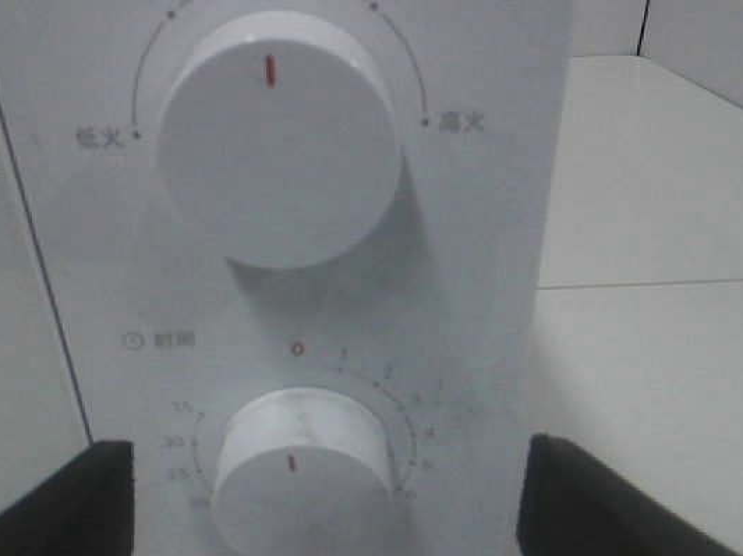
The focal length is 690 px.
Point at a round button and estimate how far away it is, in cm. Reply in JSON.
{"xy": [279, 152], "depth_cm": 10.7}
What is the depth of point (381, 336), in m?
0.143
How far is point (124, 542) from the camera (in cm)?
11.3
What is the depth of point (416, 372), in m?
0.148
